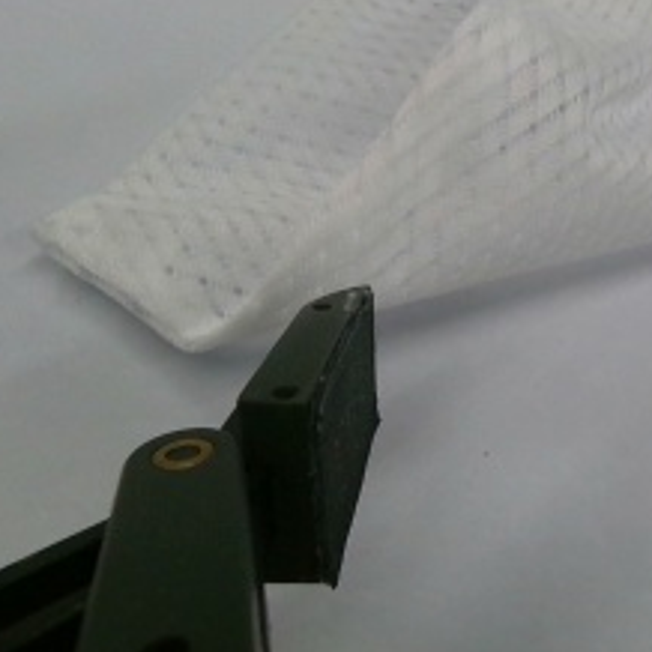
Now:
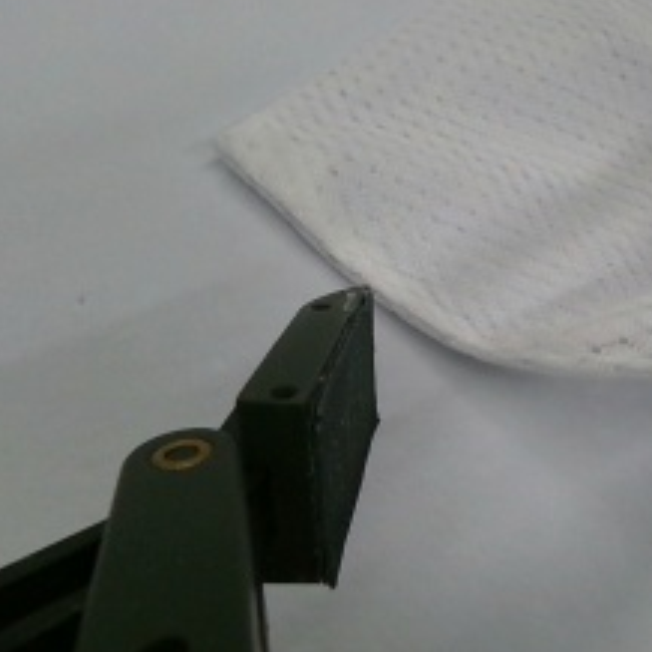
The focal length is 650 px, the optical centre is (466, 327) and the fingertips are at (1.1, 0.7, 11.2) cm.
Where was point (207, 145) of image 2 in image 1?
[25, 234]
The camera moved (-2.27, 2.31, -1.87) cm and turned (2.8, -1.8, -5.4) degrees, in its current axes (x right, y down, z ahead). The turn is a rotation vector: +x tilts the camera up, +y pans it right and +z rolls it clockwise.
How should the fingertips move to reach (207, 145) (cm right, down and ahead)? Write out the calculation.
Same point in image 1: (25, 234)
Lens distortion: small
Without the rotation = (25, 234) rotated by (-2.8, 1.8, 5.4) degrees = (66, 229)
Parallax in x = 66 - 207 = -141 px
Pixels from centre = 66 - 466 = -400 px
Depth = (focal length * move right - pixels from centre * move ahead) / parallax = (650 * (-2.27) - (-400) * (-1.87)) / (-141) = (-1475.5 - 748) / (-141) = -2223.5 / (-141) = 15.8 cm
Right of the camera = (x - centre x) * depth / focal length = (207 - 466) * 15.8 / 650 = -6.3 cm
Down from the camera = (y - centre y) * depth / focal length = (145 - 327) * 15.8 / 650 = -4.4 cm
From the fingertips = (right, down, depth) - fingertips = (-6.3, -4.4, 15.8) - (1.1, 0.7, 11.2) = (-7.4, -5.1, 4.6) cm
Is that point where the fingertips would close? no
